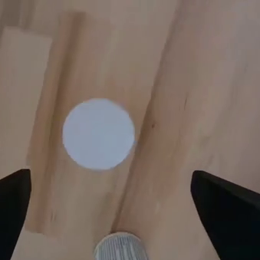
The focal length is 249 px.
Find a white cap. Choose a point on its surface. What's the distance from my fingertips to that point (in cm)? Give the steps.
Where the fingertips would meet: at (116, 183), depth ≈ 11.0 cm
White cap: at (98, 133), depth ≈ 15.4 cm
Forward = object depth - fingertip depth = 15.4 - 11.0 = 4.4 cm
Right of the fingertips ≈ -0.7 cm
Down from the fingertips ≈ -2.3 cm
Total distance = √(forward² + right² + down²) = √(4.4² + (-0.7)² + (-2.3)²) = 5.0 cm
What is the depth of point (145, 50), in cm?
20.9
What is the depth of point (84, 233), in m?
0.240
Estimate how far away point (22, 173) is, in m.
0.101
